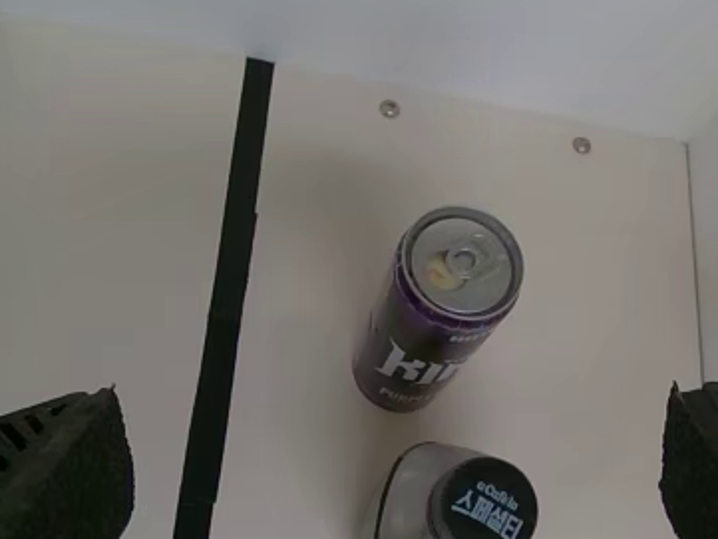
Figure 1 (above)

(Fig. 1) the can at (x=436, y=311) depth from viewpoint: 332 millimetres
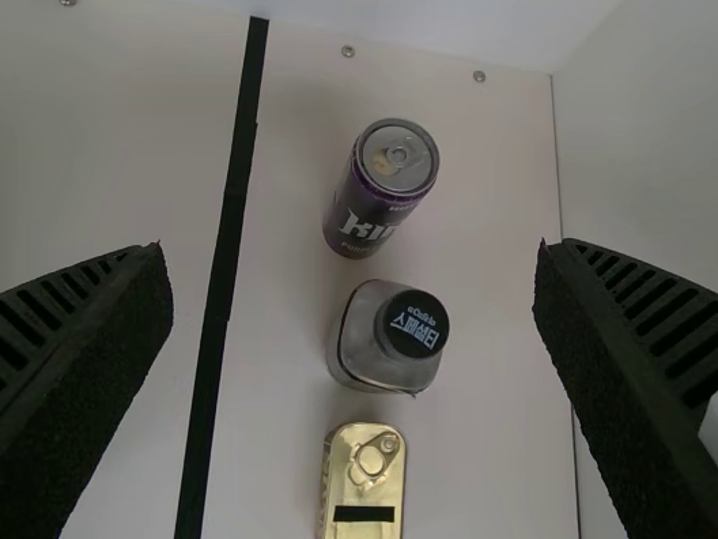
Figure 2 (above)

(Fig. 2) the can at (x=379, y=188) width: 52 millimetres
